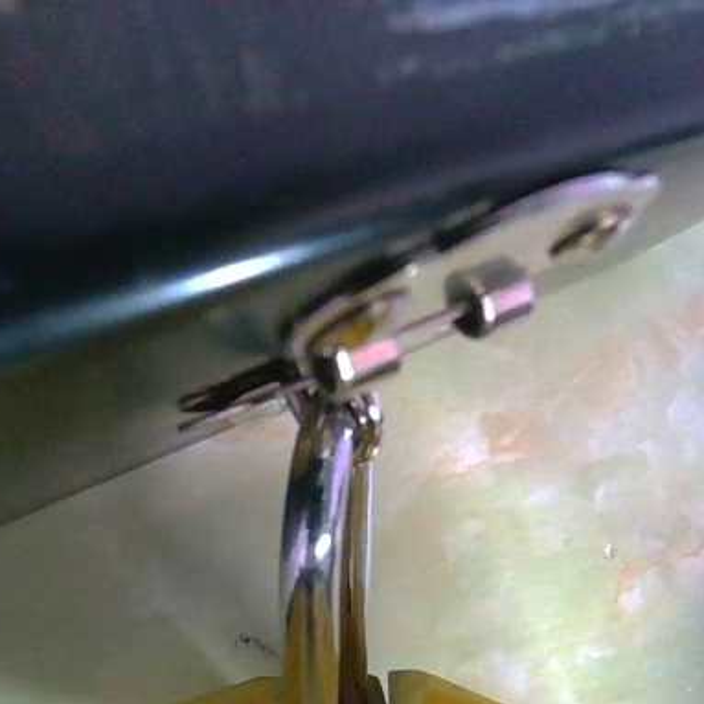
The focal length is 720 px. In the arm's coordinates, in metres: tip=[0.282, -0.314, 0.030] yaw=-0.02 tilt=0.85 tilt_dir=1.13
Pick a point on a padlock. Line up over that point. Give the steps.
Padlock: pixel (320, 554)
Spot straight below the gripper: (289, 660)
Error right in the image: about -0.018 m (measured parallel to the ground, though from here the point appears right of the landing spot)
Error up in the image: about 0.011 m
Image right, in the arm's axes = (cos(yaw), sin(yaw)) = (cos(-0.02), sin(-0.02)) = (1.000, -0.020)
Image up, in the arm's axes = (-sin(yaw), cos(yaw)) = (0.020, 1.000)
Move = error right * image right + error up * image up = -0.018 * (1.000, -0.020) + 0.011 * (0.020, 1.000) = (-0.018, 0.011) m
Goal = tip + move = (0.282, -0.314) + (-0.018, 0.011) = (0.264, -0.303) m
Distance to move = sqrt((-0.018)^2 + 0.011^2) = 0.021 m
Lined up before moving (within 0.02 m)? 0.021 >= 0.02, so no
